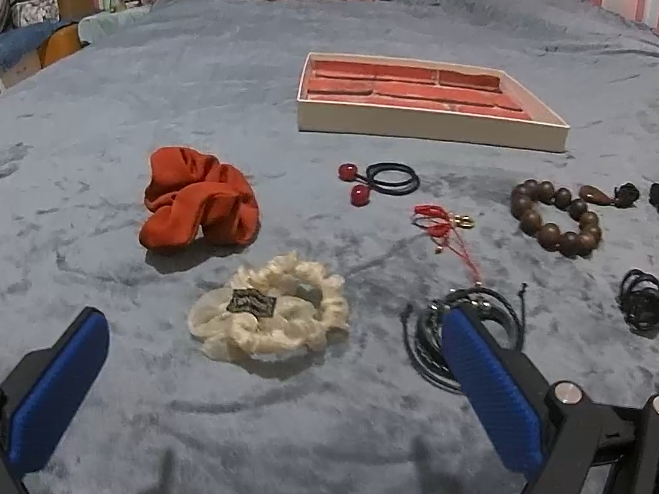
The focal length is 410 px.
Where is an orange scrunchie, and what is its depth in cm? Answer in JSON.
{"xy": [193, 192], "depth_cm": 25.8}
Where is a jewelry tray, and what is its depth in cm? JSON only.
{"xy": [361, 85], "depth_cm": 58.1}
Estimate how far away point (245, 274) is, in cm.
23.4
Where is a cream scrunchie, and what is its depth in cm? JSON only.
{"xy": [230, 337], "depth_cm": 19.9}
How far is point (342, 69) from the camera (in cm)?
62.2
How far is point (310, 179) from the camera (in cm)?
35.1
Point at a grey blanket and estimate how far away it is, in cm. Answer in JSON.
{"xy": [317, 481], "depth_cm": 13.7}
